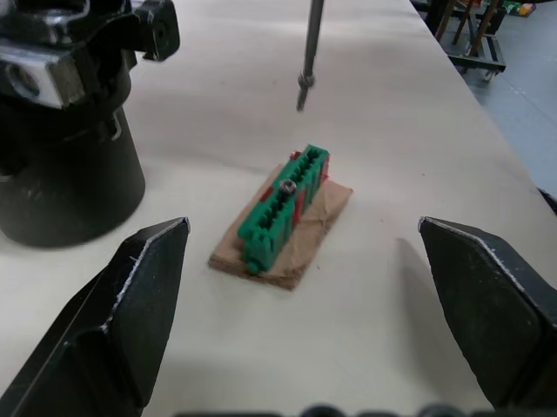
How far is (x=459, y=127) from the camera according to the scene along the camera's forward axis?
16.5 cm

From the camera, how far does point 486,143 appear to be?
15.6 cm

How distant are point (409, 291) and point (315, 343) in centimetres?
3.3

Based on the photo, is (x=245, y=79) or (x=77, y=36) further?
(x=245, y=79)

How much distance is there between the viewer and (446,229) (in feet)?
0.286

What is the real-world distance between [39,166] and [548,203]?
0.170 meters

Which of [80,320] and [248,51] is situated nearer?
[80,320]

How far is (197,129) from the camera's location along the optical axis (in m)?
0.153

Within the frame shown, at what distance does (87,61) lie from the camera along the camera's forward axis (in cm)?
6.7

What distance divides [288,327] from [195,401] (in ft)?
0.095

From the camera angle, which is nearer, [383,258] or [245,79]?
[383,258]

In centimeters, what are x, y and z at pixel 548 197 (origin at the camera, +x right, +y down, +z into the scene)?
(10.6, -0.4, 13.2)

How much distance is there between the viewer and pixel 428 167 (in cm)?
14.2

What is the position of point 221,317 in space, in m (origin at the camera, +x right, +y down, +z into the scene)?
(-0.016, 0.030, 0.094)

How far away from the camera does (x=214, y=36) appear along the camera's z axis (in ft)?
0.760

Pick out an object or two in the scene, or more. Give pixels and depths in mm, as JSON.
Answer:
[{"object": "flat tan-and-green block", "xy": [282, 212], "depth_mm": 100}]

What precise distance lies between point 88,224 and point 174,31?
61 mm

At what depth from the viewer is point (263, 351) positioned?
0.088 meters
